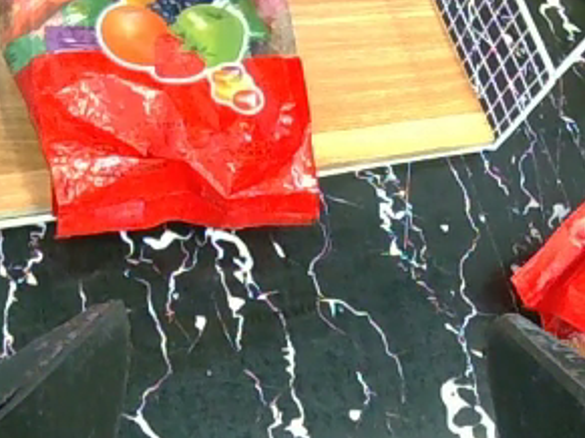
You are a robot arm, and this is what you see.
From the bottom shelf board at (370,39) to the red bag at (159,69) it is 16.5 cm.
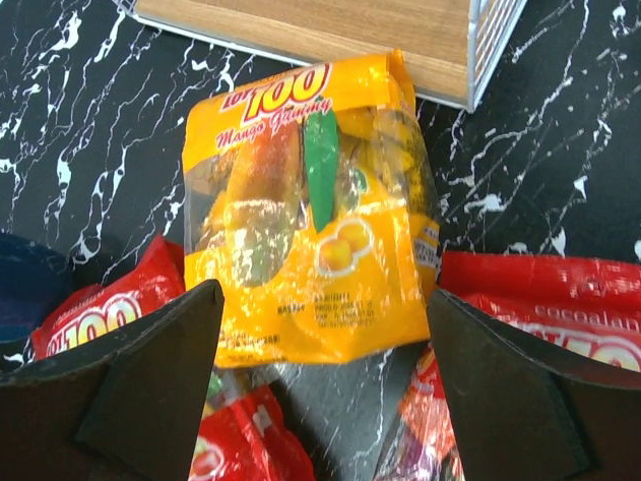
From pixel (226,33) to the orange-yellow bag at (312,212) it is 19.6 cm.
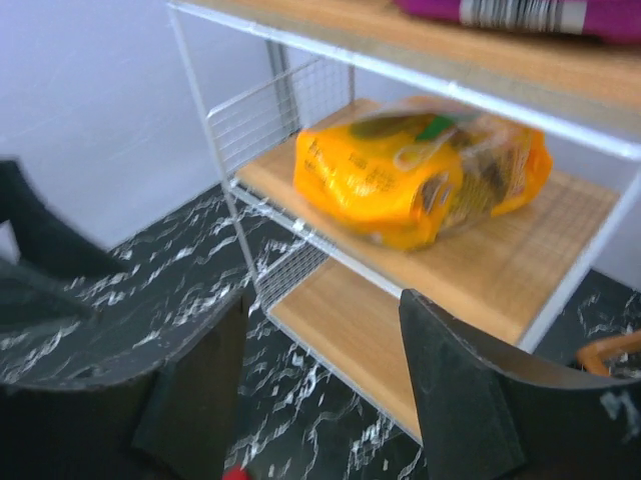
From pixel (412,68) to the orange bag at (421,175) it is 8.4 cm.
